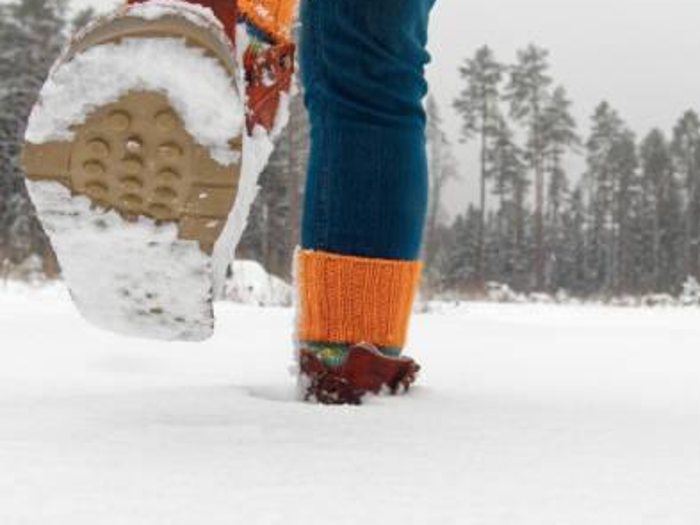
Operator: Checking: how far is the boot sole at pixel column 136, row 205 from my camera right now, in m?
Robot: Looking through the camera, the boot sole at pixel column 136, row 205 is about 0.710 meters away.
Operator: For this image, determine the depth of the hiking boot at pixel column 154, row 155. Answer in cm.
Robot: From the lens, the hiking boot at pixel column 154, row 155 is about 69.7 centimeters away.
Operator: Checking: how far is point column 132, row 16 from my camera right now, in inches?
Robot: Point column 132, row 16 has a depth from the camera of 27.4 inches.
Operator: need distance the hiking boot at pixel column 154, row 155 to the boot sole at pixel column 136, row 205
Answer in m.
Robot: The distance from the hiking boot at pixel column 154, row 155 to the boot sole at pixel column 136, row 205 is 0.036 meters.
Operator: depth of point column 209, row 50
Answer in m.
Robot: The range from the camera to point column 209, row 50 is 0.689 meters.
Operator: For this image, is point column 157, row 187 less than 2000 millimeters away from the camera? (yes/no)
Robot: Yes.
